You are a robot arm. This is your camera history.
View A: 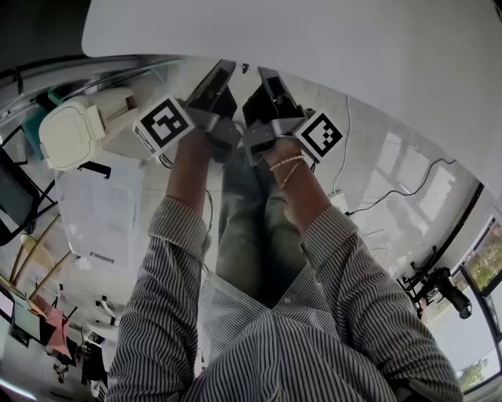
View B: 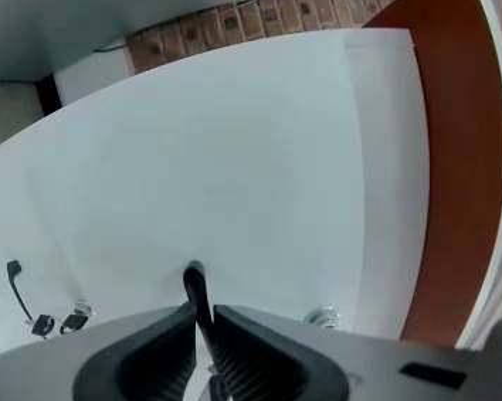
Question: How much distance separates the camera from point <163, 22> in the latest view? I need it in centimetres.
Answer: 49.8

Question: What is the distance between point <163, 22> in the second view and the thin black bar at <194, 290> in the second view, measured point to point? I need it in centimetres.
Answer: 74.2

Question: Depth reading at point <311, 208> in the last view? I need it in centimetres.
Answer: 10.4

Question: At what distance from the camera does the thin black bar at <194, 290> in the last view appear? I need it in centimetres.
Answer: 10.8

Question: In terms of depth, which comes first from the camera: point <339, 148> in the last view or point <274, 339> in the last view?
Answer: point <274, 339> in the last view

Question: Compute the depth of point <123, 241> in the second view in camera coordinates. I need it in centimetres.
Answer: 9.9

